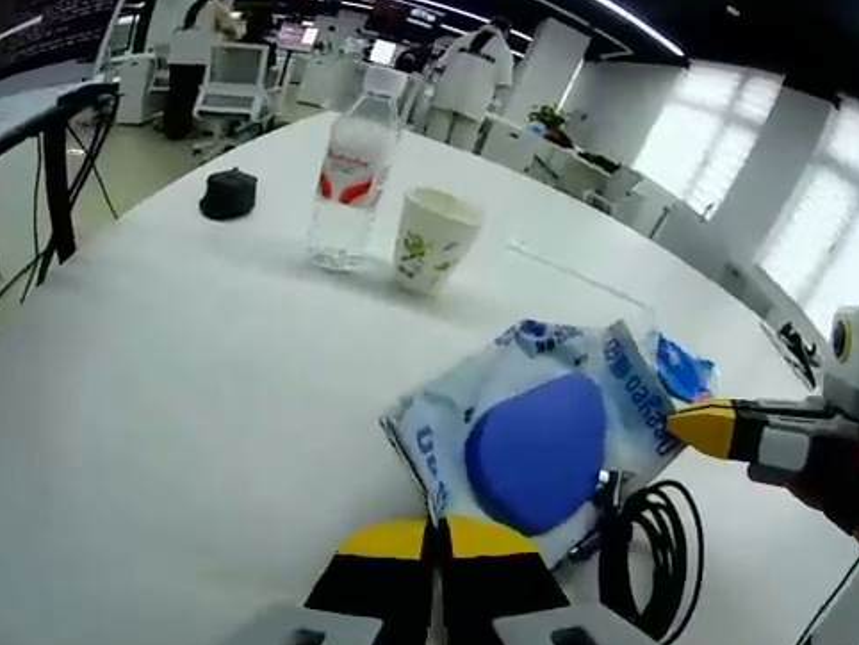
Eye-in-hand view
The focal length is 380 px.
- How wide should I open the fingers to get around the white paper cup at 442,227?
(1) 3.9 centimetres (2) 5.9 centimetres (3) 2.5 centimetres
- 2
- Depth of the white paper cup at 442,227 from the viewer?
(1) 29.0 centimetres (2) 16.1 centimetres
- 1
